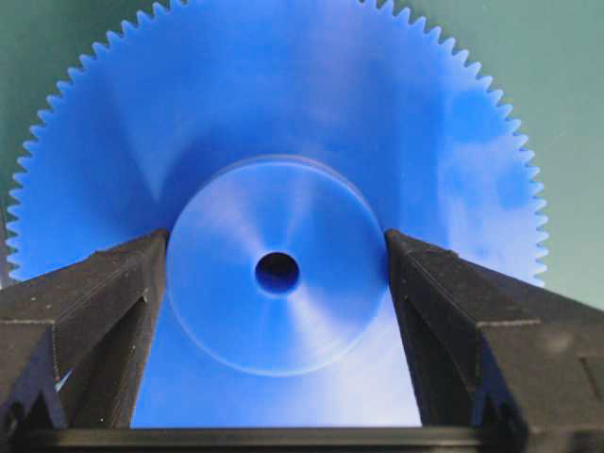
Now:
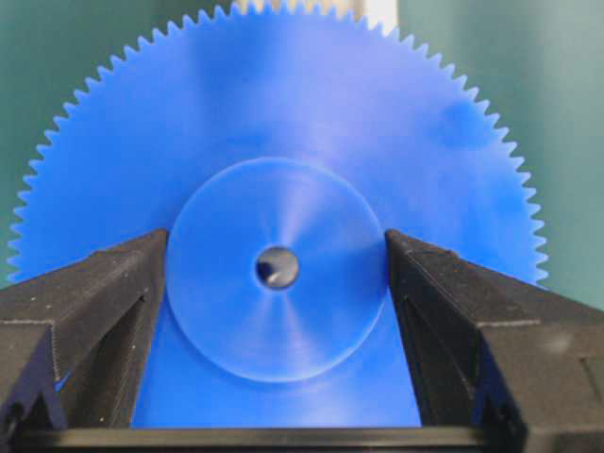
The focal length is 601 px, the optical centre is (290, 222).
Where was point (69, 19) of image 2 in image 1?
out of view
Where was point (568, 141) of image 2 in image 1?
out of view
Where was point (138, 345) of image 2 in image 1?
on the gripper
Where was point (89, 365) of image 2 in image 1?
on the gripper
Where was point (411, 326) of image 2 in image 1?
on the gripper
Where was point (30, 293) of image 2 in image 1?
on the gripper
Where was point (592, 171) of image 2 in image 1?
out of view
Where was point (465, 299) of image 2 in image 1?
on the gripper
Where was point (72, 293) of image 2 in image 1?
on the gripper
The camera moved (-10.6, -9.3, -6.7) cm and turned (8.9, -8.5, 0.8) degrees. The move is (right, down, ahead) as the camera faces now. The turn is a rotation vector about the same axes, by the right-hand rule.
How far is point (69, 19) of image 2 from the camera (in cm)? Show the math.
Match in image 1: out of view, so can't triangulate
Estimated depth ≈ 25.4 cm
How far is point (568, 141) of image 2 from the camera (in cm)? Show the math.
Match in image 1: out of view, so can't triangulate
Estimated depth ≈ 23.5 cm
